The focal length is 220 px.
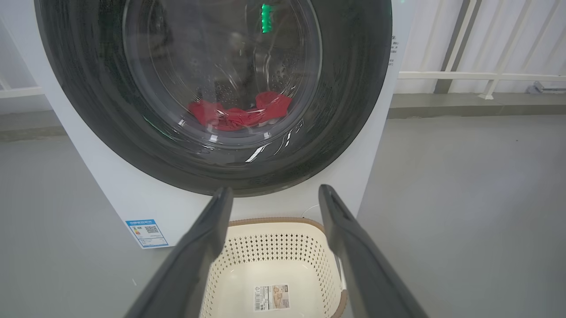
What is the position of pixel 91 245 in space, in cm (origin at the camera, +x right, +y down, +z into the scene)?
(-55.8, 22.3, 60.8)

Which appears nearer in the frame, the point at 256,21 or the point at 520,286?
the point at 256,21

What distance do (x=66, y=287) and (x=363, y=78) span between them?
2.713 feet

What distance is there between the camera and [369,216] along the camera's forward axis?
727mm

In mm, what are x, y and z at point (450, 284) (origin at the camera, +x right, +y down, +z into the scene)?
(432, 300, 541)

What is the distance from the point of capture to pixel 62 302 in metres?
0.48

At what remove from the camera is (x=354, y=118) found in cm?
39.3

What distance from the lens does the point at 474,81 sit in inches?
56.69

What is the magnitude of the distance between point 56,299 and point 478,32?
7.202 ft

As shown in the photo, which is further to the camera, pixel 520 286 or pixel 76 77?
pixel 520 286

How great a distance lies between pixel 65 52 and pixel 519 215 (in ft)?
4.18

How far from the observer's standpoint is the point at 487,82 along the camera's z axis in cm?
142.4

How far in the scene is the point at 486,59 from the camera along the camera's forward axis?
52.08 inches

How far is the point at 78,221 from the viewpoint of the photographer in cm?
66.8

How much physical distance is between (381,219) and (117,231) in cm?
83.8

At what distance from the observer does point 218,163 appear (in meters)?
0.47

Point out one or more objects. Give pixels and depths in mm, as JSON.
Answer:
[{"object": "bright red fabric clothes", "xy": [239, 112], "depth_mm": 486}]
